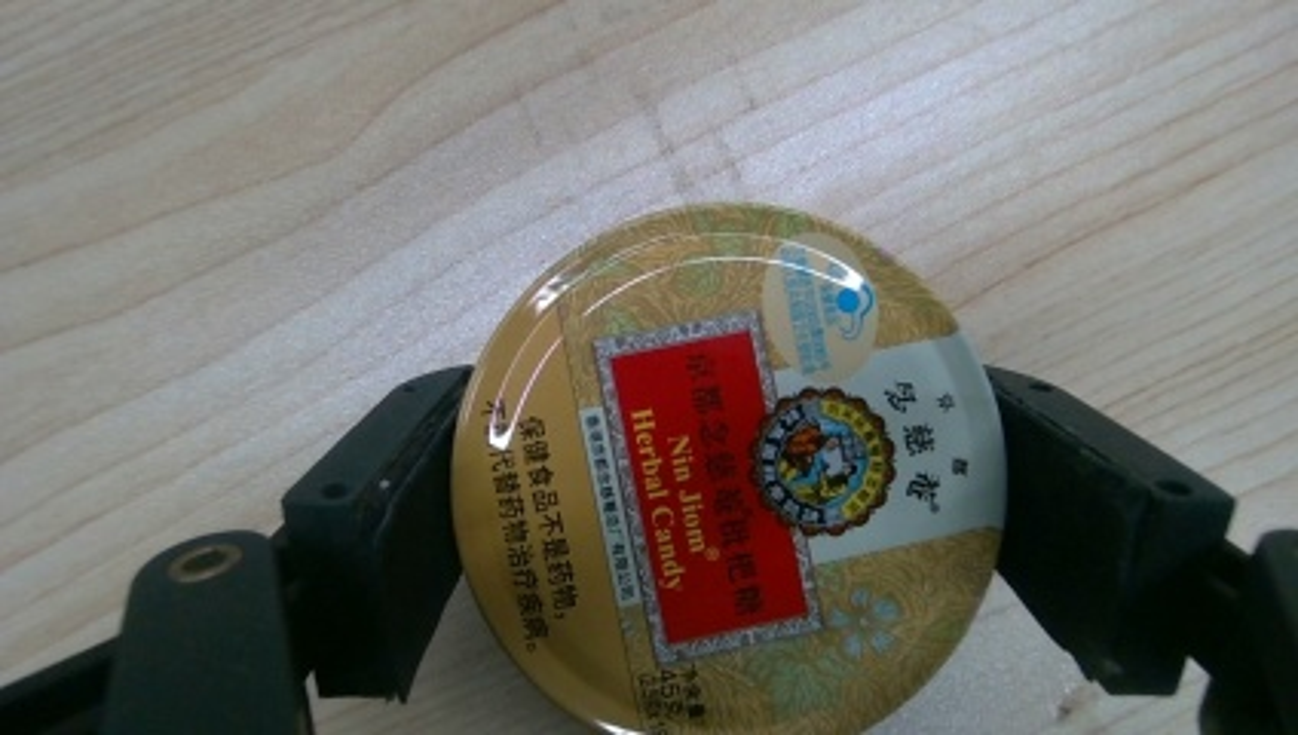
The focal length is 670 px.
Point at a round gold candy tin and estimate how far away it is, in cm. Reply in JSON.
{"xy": [727, 482], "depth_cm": 7.4}
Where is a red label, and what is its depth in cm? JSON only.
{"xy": [690, 405], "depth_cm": 7.4}
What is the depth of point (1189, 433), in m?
0.113
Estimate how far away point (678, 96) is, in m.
0.113
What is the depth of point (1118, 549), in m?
0.064
